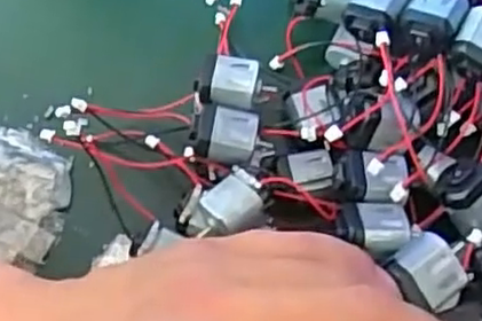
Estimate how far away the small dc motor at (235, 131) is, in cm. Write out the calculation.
Endpoints: (190, 145), (271, 145)
True span ≈ 2.9 cm
Span in pixels = 271 − 190 = 81 px
Focal length ≈ 780 px
Depth = focal length × true span / span in pixels = 780 × 2.9 / 81 = 27.9 cm
